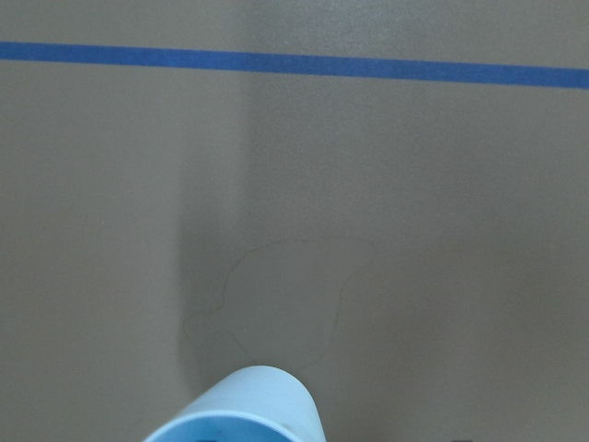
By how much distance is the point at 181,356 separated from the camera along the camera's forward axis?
22.6cm

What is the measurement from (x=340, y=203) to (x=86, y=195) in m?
0.138

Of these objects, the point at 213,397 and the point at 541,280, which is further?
the point at 541,280

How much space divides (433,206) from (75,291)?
7.75 inches

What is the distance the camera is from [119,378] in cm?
22.8

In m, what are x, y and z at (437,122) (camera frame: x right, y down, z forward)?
(0.074, -0.050, 0.221)

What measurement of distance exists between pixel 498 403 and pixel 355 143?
0.152 meters

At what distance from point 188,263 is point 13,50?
0.513 feet

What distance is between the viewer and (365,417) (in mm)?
220

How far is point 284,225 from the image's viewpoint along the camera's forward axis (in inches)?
8.84

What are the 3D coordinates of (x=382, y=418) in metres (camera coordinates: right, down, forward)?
(0.045, 0.103, 0.219)

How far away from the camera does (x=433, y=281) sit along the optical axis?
0.719 ft

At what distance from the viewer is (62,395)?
230 millimetres

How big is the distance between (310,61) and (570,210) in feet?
0.507

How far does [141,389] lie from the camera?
22.7 cm

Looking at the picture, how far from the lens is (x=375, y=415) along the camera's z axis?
8.63 inches

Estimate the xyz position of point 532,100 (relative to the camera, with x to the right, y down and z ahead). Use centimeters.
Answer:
(12.3, -6.1, 21.9)

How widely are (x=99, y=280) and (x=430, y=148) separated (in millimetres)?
190

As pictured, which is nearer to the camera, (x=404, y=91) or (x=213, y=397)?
(x=213, y=397)

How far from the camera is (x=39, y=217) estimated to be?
233 millimetres

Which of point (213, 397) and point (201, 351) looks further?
point (201, 351)
